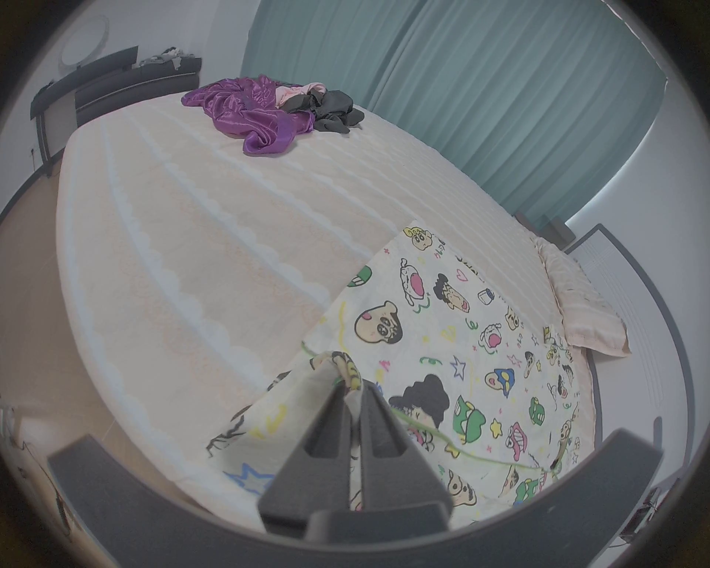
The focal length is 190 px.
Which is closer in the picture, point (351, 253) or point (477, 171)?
point (351, 253)

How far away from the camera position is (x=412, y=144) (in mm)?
736

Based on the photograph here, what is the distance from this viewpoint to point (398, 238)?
24.3 cm

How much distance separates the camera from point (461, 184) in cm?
67.9

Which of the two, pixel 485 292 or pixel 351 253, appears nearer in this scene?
pixel 351 253

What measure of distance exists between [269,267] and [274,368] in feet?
0.268

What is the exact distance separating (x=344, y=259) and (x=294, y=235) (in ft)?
0.181

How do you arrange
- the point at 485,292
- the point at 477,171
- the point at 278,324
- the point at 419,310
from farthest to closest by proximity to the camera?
the point at 477,171, the point at 485,292, the point at 419,310, the point at 278,324

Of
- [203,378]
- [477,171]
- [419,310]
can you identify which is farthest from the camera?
[477,171]

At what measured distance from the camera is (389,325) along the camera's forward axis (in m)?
0.164

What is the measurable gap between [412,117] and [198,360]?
1.652 metres

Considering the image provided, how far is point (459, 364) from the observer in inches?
6.78

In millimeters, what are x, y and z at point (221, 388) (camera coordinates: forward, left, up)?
(94, 81, -64)

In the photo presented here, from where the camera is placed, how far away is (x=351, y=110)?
471 mm

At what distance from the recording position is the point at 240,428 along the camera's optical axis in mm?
79

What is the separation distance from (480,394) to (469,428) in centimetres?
4.0

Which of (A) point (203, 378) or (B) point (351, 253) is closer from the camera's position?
(A) point (203, 378)

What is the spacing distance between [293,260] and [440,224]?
11.25 inches

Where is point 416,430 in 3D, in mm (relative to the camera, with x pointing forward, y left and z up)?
(113, -45, -105)

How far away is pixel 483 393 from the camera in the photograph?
0.163 metres

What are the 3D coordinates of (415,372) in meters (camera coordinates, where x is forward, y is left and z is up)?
(0.147, -0.051, -0.074)

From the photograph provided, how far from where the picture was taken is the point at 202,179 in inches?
6.85

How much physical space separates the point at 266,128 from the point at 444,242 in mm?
353
